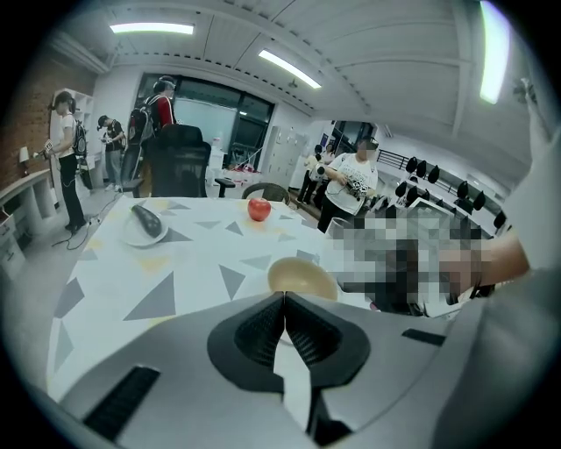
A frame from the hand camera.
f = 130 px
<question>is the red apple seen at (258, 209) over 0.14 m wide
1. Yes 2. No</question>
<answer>2. No</answer>
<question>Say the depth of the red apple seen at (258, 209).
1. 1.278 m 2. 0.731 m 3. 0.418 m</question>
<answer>3. 0.418 m</answer>
